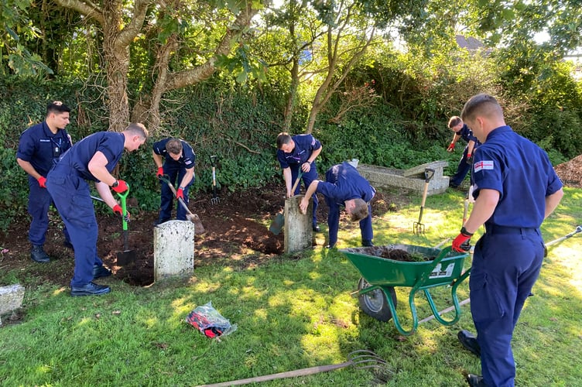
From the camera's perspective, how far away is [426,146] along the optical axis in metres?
12.0

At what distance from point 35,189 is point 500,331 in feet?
17.7

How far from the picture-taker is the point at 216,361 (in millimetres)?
2957

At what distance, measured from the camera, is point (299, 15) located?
26.5ft

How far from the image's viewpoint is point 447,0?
7023mm

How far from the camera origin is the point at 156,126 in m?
6.70

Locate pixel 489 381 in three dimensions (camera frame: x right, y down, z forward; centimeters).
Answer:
(137, 130, 250)

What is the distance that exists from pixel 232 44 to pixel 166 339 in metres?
2.70

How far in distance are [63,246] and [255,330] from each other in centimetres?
357

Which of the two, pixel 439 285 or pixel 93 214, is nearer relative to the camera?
pixel 439 285

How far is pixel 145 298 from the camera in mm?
3920

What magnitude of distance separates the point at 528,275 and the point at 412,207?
17.6 ft

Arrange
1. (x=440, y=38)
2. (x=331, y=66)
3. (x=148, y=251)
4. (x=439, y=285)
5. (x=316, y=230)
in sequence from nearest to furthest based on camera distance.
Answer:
(x=439, y=285)
(x=148, y=251)
(x=316, y=230)
(x=440, y=38)
(x=331, y=66)

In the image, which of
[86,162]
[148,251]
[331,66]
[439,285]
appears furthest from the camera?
[331,66]

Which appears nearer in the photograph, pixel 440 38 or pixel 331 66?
pixel 440 38

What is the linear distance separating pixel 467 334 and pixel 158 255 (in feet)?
11.0

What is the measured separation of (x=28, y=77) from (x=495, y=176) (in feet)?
21.9

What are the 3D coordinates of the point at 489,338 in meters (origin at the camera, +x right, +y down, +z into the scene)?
(1.36, 0.99, 2.47)

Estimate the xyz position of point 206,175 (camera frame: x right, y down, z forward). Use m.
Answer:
(-1.81, -0.39, 7.73)

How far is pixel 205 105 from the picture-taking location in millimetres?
7715

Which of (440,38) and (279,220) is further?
(440,38)

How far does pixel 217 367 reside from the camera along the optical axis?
114 inches

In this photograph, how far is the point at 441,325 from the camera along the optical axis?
11.7ft
